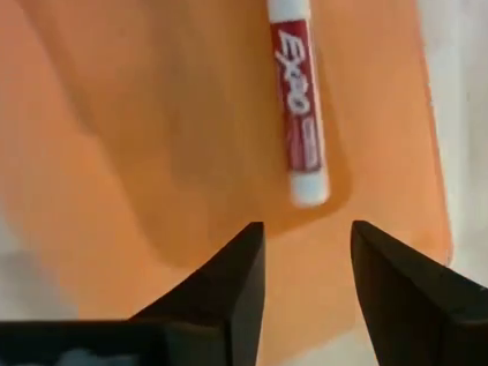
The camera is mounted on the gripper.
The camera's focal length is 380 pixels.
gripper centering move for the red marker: 0.5 cm left, 3.5 cm up
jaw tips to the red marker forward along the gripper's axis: 6.4 cm
